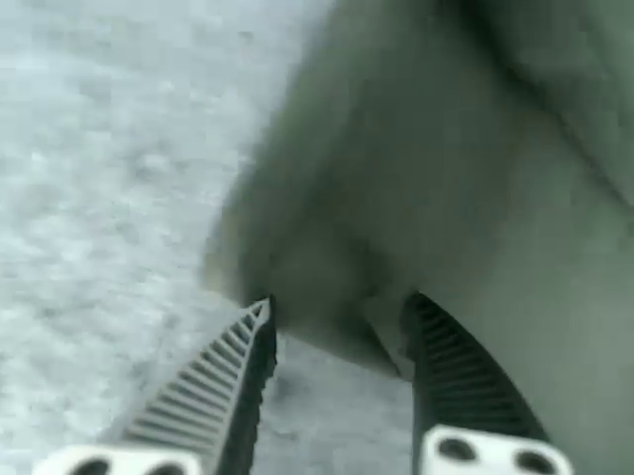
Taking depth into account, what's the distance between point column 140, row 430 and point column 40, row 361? 9.6 cm
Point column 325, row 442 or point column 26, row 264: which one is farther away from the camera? point column 325, row 442
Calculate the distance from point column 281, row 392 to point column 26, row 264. 9.3 cm
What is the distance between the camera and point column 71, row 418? 16.2 cm
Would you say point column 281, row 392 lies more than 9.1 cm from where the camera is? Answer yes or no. yes
